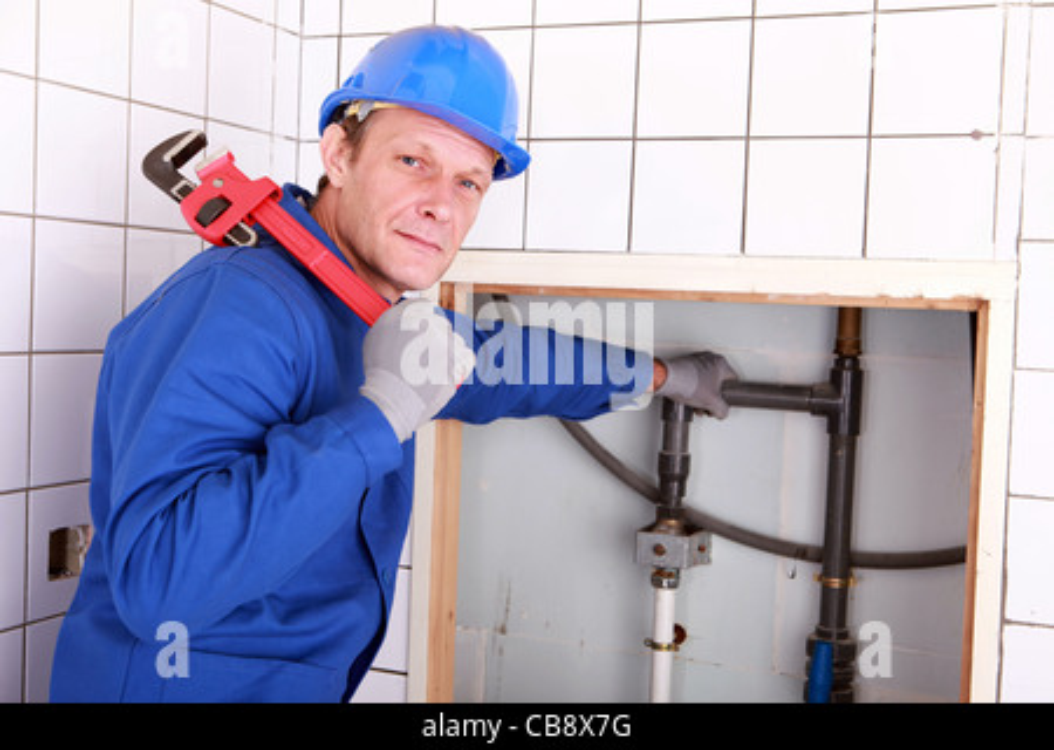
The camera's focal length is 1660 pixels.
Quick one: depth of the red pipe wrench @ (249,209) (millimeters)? Approximately 1974 millimeters.
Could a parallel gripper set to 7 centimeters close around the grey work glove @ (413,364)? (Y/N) N.
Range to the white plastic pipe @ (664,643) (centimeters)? Approximately 266.7 centimeters.
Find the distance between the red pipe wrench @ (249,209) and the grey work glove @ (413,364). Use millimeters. Approximately 306 millimeters.
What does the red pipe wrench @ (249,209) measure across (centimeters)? Approximately 9.4 centimeters.
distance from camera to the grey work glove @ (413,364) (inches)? Approximately 72.4 inches.
